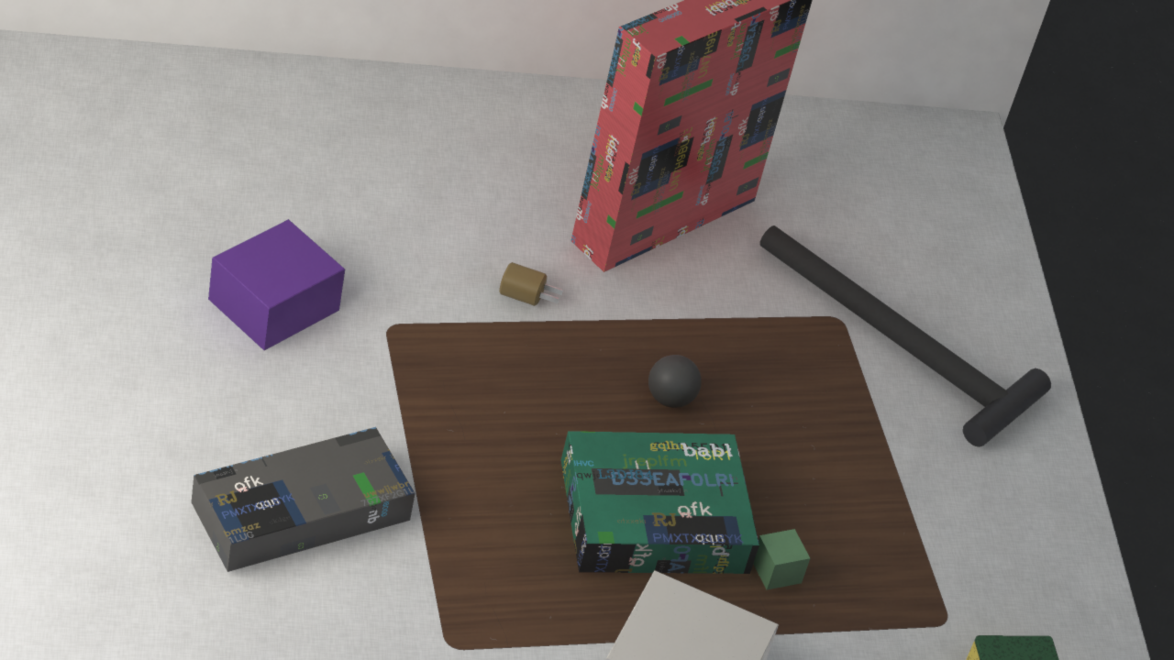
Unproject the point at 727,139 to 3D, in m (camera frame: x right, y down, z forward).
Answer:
(0.136, -0.184, 2.575)

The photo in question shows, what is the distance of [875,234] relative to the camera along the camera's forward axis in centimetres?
268.9

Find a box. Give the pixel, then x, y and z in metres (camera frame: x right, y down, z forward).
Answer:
(302,498), at (-0.243, 0.143, 2.266)

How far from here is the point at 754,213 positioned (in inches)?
105.53

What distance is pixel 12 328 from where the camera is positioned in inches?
94.45

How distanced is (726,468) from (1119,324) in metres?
1.533

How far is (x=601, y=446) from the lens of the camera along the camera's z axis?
7.748 feet

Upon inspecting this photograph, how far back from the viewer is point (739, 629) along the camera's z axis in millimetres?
2226

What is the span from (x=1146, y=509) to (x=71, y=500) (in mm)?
1715

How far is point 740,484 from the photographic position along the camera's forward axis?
235.8 cm

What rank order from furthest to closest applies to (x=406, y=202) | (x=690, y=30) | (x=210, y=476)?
(x=406, y=202) → (x=690, y=30) → (x=210, y=476)

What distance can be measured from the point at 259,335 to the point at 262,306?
0.037 m

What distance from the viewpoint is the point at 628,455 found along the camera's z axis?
236.0 cm

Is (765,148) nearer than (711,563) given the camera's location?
No

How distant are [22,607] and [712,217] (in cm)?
82.8

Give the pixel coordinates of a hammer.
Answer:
(916, 342)

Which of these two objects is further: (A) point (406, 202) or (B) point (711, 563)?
(A) point (406, 202)

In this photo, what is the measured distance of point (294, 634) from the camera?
2209 mm

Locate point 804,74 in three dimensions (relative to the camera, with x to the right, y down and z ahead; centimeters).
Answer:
(23.0, -26.9, 280.5)
